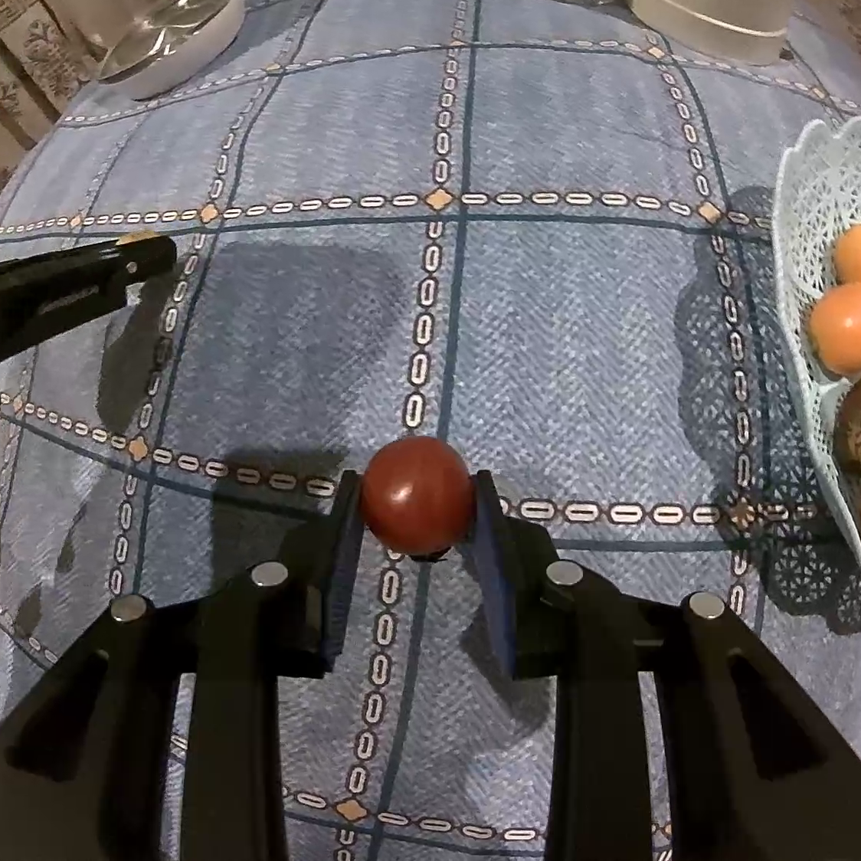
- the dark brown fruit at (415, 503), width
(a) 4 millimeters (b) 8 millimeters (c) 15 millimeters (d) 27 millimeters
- d
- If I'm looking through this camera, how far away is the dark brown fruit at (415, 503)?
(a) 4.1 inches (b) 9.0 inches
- a
